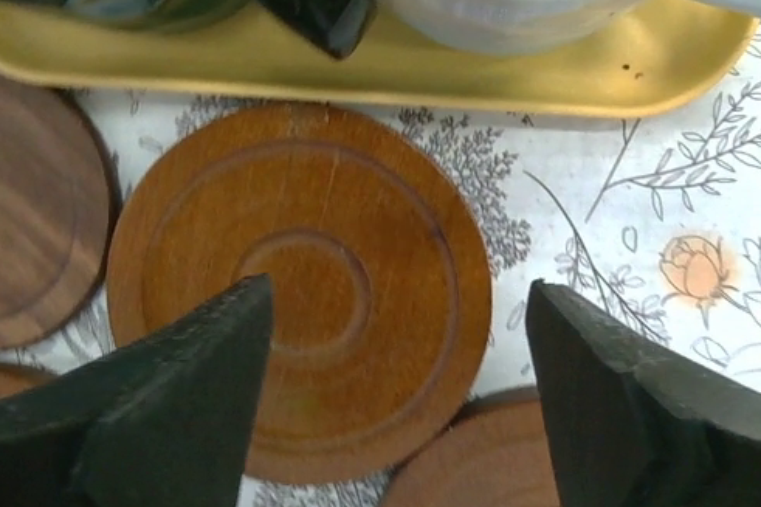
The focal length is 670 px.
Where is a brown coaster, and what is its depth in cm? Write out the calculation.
Pixel: (293, 194)
Endpoints: (171, 149), (445, 423)
Size in pixels = √((445 - 171)² + (423 - 149)²) = 387 px
Real size ≈ 10.8 cm
Depth = focal length × real size / size in pixels = 670 × 10.8 / 387 = 18.7 cm
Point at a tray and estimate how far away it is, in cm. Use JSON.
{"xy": [640, 67], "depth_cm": 18.0}
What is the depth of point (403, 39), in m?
0.184
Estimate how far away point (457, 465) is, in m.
0.190
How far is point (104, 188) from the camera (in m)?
0.190
